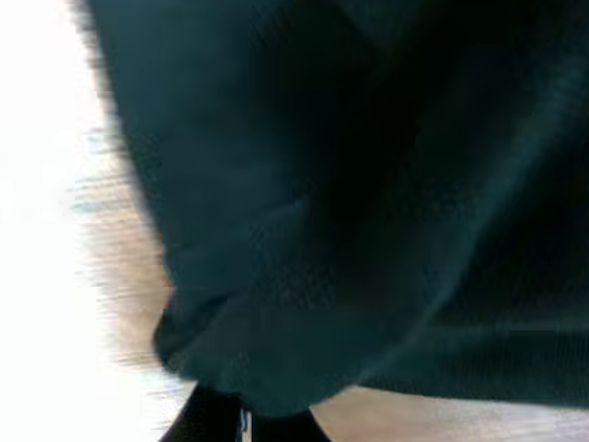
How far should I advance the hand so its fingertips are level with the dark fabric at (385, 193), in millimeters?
7 millimeters
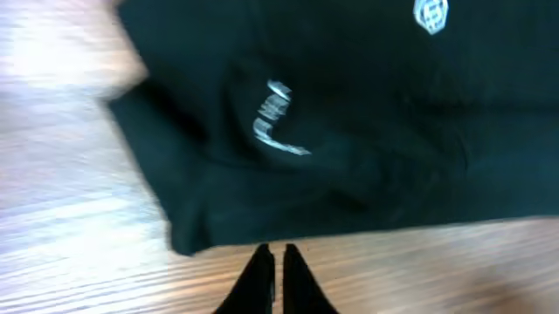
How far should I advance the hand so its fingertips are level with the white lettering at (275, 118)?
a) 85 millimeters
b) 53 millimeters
a) 85 millimeters
